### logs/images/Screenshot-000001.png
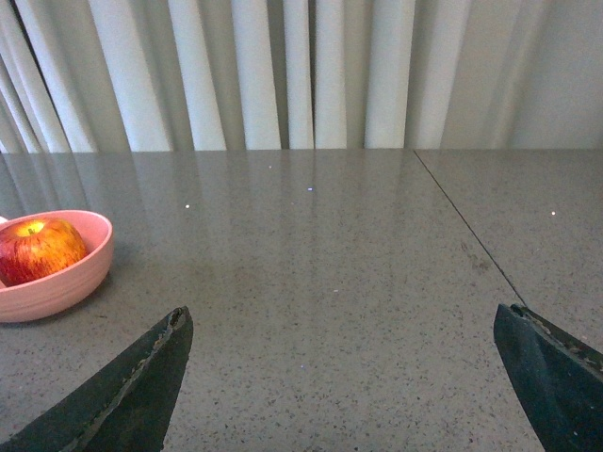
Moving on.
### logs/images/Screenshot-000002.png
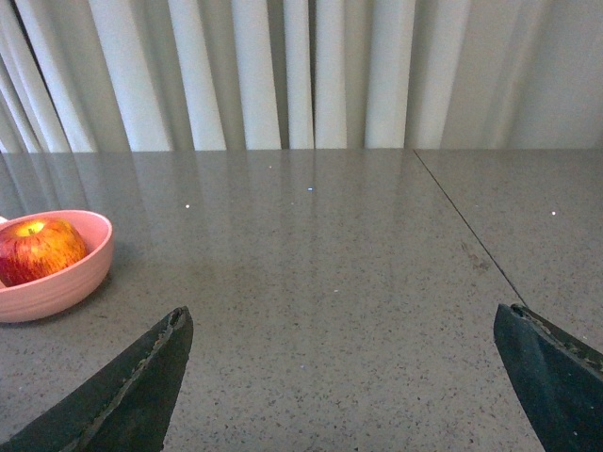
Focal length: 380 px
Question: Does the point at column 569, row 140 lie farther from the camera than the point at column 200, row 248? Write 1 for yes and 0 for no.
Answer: 1

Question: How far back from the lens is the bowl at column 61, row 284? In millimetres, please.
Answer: Around 306 millimeters.

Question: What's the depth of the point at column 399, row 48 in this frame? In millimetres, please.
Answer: 633 millimeters or so.

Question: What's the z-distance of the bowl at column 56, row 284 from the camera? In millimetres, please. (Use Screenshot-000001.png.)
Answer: Roughly 302 millimeters.

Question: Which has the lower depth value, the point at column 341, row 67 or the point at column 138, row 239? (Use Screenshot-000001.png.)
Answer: It's the point at column 138, row 239.

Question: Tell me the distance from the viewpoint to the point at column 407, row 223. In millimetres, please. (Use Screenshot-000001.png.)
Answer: 473 millimeters, roughly.

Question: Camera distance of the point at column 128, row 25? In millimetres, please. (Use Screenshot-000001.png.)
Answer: Close to 611 millimeters.

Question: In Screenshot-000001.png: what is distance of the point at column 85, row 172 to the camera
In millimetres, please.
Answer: That's 643 millimeters.

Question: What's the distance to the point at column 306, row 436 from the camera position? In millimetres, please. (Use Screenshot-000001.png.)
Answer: Maybe 238 millimeters.

